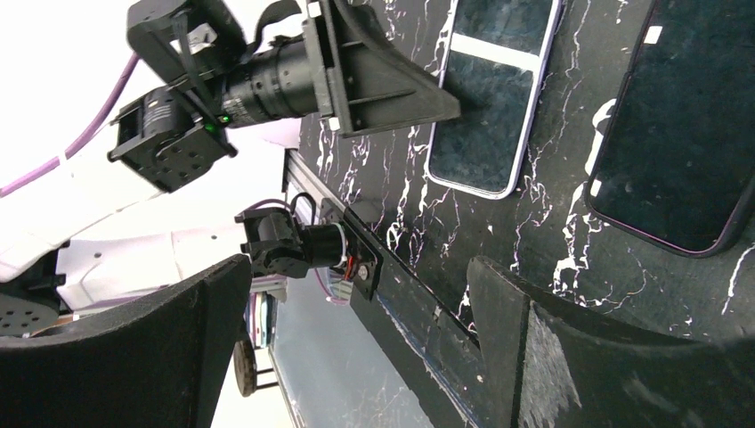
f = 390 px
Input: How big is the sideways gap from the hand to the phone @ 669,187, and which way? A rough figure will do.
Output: 0.16 metres right
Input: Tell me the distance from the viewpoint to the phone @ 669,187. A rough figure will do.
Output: 0.20 metres
